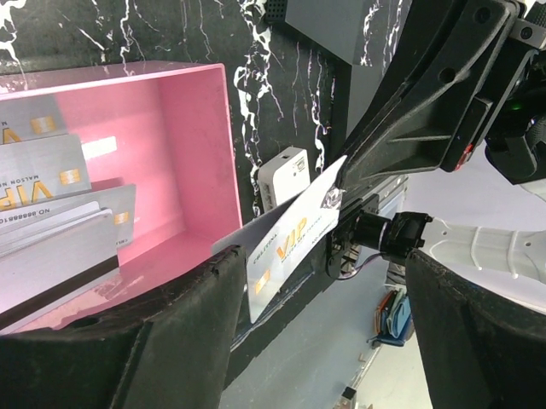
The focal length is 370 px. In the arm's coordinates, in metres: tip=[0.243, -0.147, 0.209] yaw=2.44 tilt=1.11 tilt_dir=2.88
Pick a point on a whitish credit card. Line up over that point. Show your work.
Whitish credit card: pixel (116, 199)
Where the gripper would land: (247, 227)
Gap right in the picture ≈ 0.024 m (measured in the arm's xy plane; from this camera angle, the point appears left of the landing spot)
Gap up in the picture ≈ -0.031 m (measured in the arm's xy plane; from this camera angle, the point appears above the landing spot)
Picture right, in the arm's axes = (cos(yaw), sin(yaw)) = (cos(2.44), sin(2.44)) = (-0.764, 0.645)
Picture up, in the arm's axes = (-sin(yaw), cos(yaw)) = (-0.645, -0.764)
Move = gap right × picture right + gap up × picture up = 0.024 × (-0.764, 0.645) + (-0.031) × (-0.645, -0.764) = (0.002, 0.039) m
Target = tip + move = (0.243, -0.147) + (0.002, 0.039) = (0.245, -0.108) m
Distance to move = √(0.002² + 0.039²) = 0.039 m
Lined up before the move (within 0.02 m)? 0.039 ≥ 0.02, so no
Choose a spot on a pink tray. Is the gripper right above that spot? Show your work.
Pink tray: pixel (146, 106)
Where the gripper would land: (247, 227)
Gap right in the picture ≈ 0.069 m (measured in the arm's xy plane; from this camera angle, the point appears left of the landing spot)
Gap up in the picture ≈ 0.025 m
Picture right, in the arm's axes = (cos(yaw), sin(yaw)) = (cos(2.44), sin(2.44)) = (-0.764, 0.645)
Picture up, in the arm's axes = (-sin(yaw), cos(yaw)) = (-0.645, -0.764)
Move = gap right × picture right + gap up × picture up = 0.069 × (-0.764, 0.645) + 0.025 × (-0.645, -0.764) = (-0.069, 0.025) m
Target = tip + move = (0.243, -0.147) + (-0.069, 0.025) = (0.174, -0.122) m
Distance to move = √((-0.069)² + 0.025²) = 0.073 m
Lined up (within 0.02 m)? 0.073 ≥ 0.02, so no
